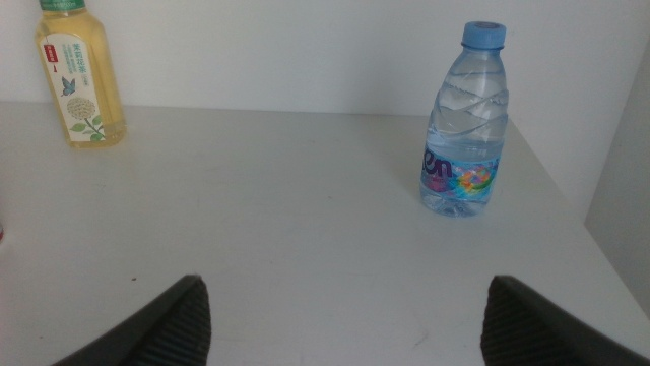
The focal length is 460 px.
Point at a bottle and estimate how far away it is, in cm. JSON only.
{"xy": [468, 120], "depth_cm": 38.1}
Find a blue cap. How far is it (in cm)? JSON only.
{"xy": [483, 35], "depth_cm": 34.6}
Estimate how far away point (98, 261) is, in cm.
37.3
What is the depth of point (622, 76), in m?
0.569
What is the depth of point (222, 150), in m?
0.542
